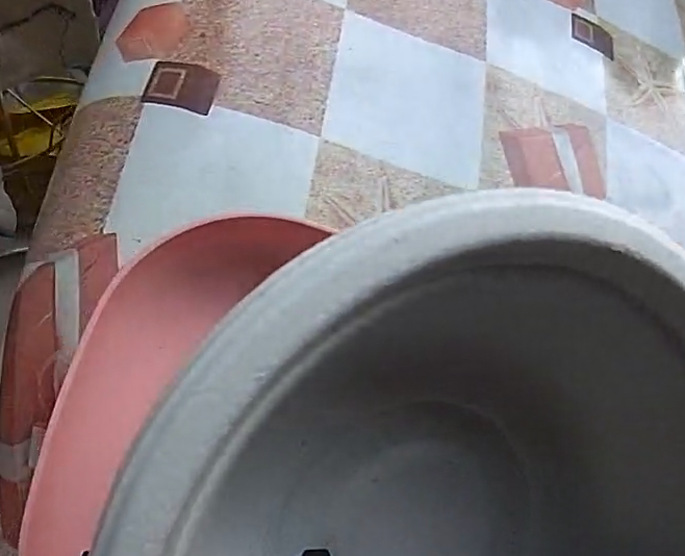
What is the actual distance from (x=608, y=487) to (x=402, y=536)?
4.5cm

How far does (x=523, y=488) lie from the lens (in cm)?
12.8

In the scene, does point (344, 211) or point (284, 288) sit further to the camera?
point (344, 211)

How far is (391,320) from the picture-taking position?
9.5 centimetres

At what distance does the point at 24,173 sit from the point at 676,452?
59.3 centimetres

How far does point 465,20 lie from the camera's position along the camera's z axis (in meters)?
0.251

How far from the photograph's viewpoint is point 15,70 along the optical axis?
1.181 feet

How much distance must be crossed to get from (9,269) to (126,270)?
2.029 feet

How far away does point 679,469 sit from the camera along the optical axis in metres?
0.112

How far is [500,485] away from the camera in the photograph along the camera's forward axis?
126 millimetres

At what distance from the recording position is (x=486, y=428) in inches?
4.87

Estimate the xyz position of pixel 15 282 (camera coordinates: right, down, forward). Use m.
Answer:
(-0.369, -0.005, 0.663)

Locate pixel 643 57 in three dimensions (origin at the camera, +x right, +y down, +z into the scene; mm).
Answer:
(151, -113, 278)

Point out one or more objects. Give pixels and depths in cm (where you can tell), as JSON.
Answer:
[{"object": "pink plate", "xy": [148, 378]}, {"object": "white foam bowl", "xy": [430, 451], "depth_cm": 11.9}, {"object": "checked table", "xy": [430, 65], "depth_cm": 23.7}]

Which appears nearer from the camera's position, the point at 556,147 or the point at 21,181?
the point at 556,147

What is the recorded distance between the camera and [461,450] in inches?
4.81

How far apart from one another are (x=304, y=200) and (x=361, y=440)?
0.355 feet

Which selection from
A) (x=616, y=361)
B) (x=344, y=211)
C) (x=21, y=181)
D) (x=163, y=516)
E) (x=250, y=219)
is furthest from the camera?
(x=21, y=181)
